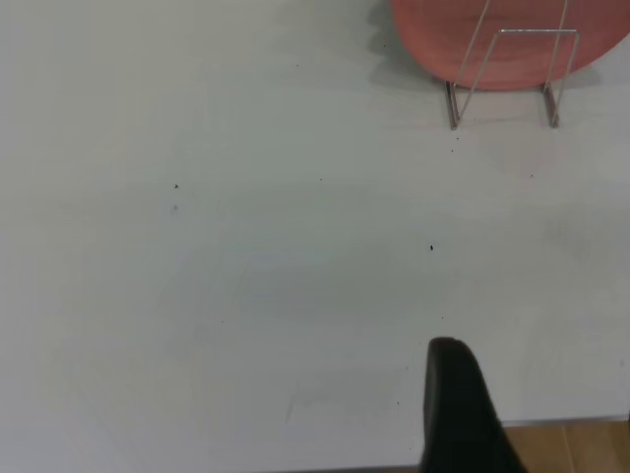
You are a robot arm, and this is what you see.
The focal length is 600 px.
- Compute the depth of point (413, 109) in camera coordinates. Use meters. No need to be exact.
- 0.53 meters.
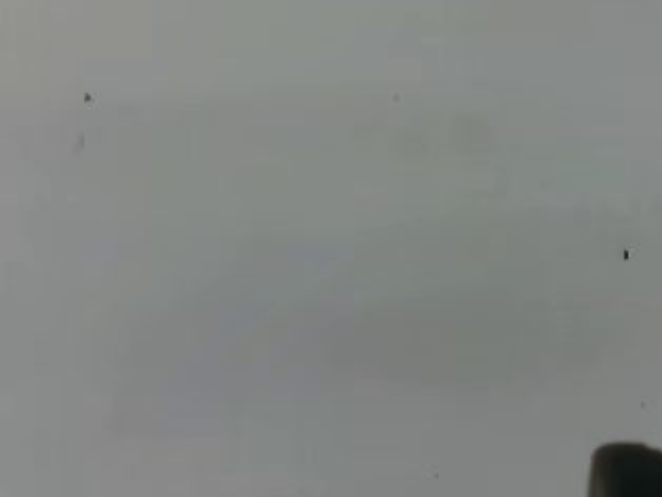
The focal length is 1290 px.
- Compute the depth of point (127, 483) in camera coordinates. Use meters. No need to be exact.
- 0.45 meters.
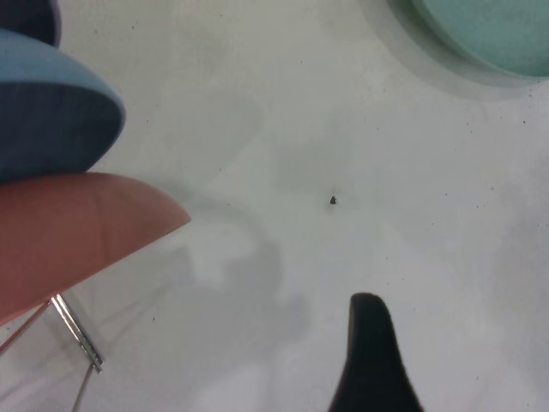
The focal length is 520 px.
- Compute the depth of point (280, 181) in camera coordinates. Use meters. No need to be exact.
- 0.30 meters.
